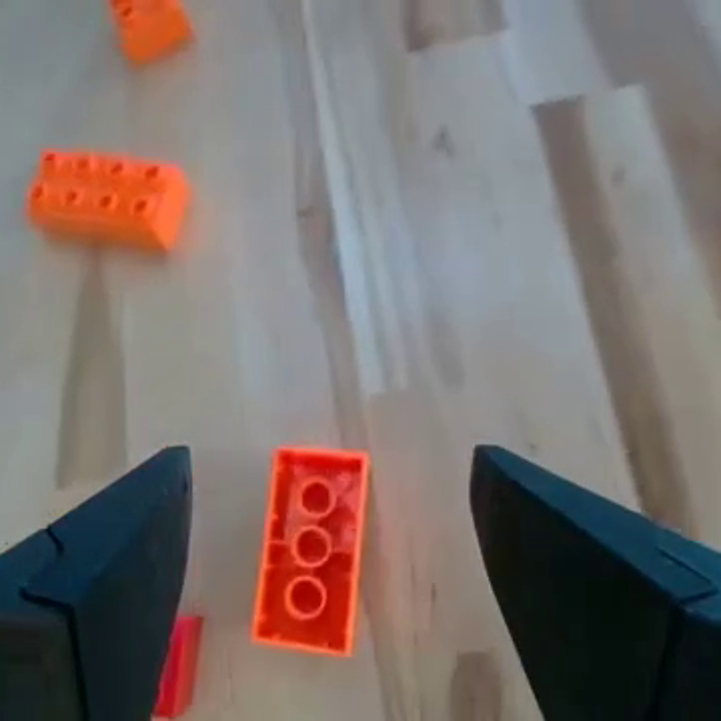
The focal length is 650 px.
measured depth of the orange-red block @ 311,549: 21.4 cm.
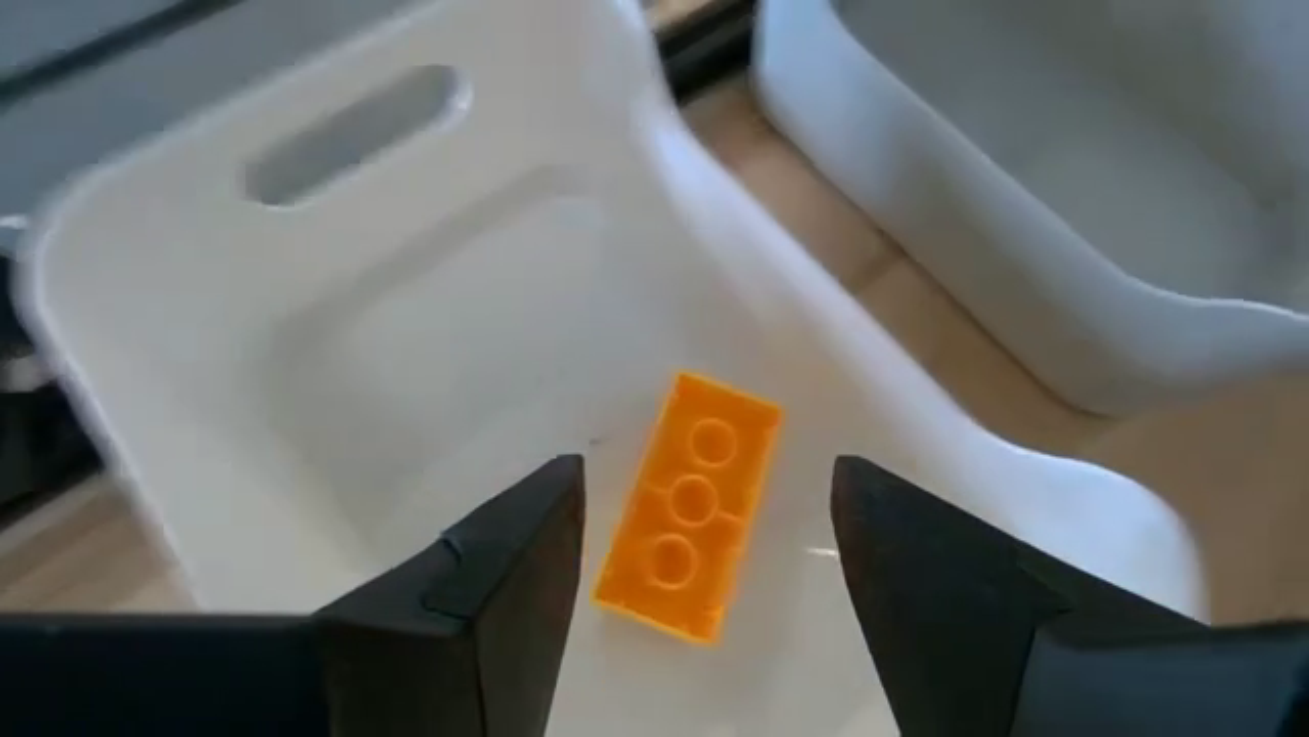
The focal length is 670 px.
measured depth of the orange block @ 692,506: 16.9 cm.
